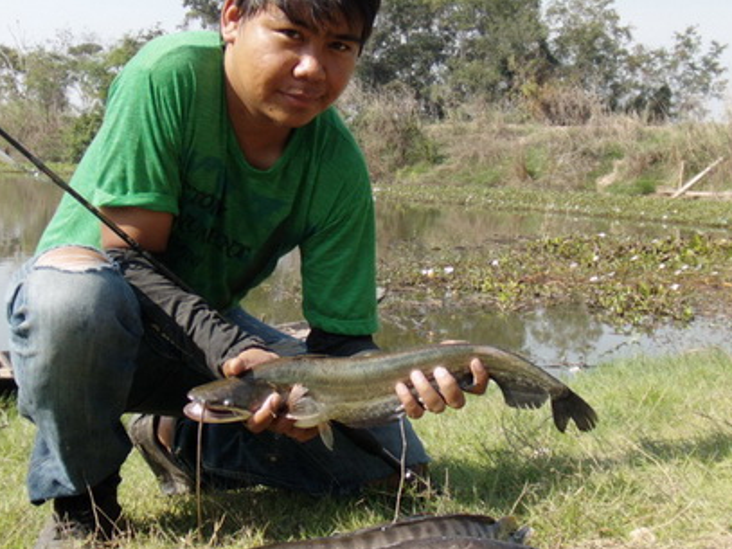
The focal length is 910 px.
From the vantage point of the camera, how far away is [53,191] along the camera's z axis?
92.5ft

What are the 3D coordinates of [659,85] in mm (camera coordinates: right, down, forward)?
(15511, -10031, 49656)

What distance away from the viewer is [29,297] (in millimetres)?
2932

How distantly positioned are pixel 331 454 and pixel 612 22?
4862 cm

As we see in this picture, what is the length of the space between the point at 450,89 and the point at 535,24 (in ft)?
17.7

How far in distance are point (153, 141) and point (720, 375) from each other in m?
4.18

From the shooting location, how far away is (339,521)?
134 inches

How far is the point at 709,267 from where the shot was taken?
13.3m

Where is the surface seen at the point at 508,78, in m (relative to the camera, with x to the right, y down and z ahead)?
(7.42, -10.30, 48.50)

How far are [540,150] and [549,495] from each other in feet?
97.1

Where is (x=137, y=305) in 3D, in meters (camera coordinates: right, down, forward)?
(-0.78, 0.10, 3.06)

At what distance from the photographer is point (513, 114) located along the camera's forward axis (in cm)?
3820

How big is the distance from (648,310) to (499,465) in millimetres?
7171

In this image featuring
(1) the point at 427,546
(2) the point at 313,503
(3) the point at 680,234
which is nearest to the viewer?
(1) the point at 427,546

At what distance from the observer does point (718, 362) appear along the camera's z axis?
6584mm

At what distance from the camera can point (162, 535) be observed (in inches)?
129

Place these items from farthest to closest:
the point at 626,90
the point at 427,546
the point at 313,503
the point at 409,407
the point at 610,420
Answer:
the point at 626,90 → the point at 610,420 → the point at 313,503 → the point at 409,407 → the point at 427,546

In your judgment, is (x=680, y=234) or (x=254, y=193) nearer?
(x=254, y=193)

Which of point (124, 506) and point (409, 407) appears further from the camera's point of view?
point (124, 506)

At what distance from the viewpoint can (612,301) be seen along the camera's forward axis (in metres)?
11.0

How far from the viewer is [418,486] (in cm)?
362

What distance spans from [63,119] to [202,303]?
158 feet

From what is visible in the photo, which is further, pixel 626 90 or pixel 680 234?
pixel 626 90
